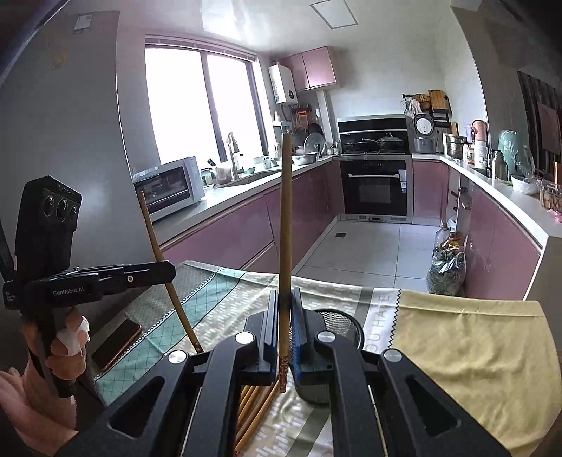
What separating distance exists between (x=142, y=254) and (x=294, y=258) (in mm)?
1248

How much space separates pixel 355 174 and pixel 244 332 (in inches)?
96.46

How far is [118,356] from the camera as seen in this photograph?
30.4 cm

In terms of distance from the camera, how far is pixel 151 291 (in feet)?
1.683

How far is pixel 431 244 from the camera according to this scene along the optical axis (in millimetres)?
1711

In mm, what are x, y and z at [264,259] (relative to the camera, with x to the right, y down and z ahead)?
(-109, 99, 1306)

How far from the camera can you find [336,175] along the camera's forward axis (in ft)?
7.678

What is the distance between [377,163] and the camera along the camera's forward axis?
6.743 ft

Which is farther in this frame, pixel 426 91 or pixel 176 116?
pixel 426 91

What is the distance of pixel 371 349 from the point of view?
0.889 ft

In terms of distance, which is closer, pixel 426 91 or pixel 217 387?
pixel 217 387

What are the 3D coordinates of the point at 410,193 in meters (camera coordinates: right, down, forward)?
(1.397, -0.541, 2.005)

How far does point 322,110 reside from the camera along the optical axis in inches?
97.19

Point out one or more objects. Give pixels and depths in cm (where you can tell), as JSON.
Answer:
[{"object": "yellow cloth", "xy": [474, 345]}, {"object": "mesh cup", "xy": [342, 323]}, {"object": "loose chopsticks", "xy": [253, 404], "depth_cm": 22.5}, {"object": "phone", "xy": [118, 343], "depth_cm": 33.1}]

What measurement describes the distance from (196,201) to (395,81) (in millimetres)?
2723

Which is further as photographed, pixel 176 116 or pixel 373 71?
pixel 373 71

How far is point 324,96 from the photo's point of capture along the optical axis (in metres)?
2.343

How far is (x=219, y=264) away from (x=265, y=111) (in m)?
2.022
